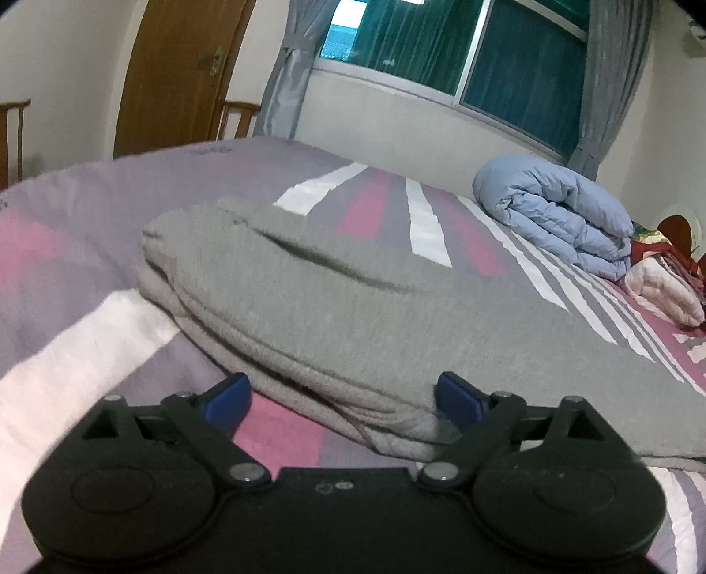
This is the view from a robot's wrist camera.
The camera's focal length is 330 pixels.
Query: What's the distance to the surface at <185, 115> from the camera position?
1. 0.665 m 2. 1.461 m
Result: 2.
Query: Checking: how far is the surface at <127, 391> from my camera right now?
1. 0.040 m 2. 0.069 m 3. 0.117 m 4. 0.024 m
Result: 3.
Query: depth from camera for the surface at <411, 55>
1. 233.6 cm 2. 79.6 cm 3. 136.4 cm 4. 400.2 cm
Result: 3.
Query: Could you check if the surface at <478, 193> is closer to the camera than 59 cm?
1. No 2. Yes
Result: 1.
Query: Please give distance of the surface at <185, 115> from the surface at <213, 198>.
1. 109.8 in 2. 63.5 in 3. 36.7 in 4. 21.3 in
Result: 2.
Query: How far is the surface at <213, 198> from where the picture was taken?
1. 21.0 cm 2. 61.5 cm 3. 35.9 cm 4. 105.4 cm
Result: 3.
